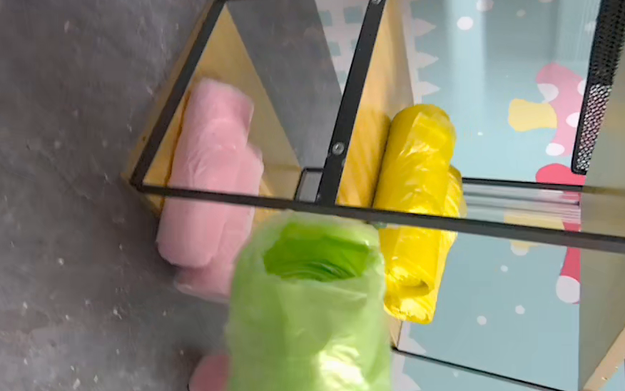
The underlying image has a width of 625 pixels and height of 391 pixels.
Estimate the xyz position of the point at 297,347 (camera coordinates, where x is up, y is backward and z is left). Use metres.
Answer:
(-0.036, -0.123, 0.005)

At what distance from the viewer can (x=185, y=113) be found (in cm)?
39.4

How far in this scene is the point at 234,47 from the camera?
0.48 metres

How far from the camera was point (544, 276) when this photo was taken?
0.93 m

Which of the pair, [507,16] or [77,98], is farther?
[507,16]

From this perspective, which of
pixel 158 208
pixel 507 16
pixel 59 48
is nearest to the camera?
pixel 59 48

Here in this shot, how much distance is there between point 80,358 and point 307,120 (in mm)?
460

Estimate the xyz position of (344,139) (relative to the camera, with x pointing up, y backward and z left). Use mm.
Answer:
(34, -307, -18)

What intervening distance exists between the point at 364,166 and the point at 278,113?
11.53 inches

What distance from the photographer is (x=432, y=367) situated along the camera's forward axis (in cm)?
88.6

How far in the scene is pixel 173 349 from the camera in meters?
0.44

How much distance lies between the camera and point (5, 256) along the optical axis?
27.1 centimetres

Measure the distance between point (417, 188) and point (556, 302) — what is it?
0.67 m

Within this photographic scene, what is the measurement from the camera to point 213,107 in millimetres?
390

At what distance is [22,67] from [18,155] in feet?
0.17

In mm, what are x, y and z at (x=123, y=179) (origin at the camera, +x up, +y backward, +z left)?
(12, -360, 151)

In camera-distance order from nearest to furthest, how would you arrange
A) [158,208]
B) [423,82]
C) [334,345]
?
[334,345] → [158,208] → [423,82]

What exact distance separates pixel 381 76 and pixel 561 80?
510mm

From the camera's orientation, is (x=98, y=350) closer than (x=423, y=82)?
Yes

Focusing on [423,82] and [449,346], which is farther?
[449,346]

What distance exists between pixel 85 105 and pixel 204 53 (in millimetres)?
138

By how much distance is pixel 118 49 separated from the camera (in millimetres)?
342

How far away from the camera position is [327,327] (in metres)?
0.12
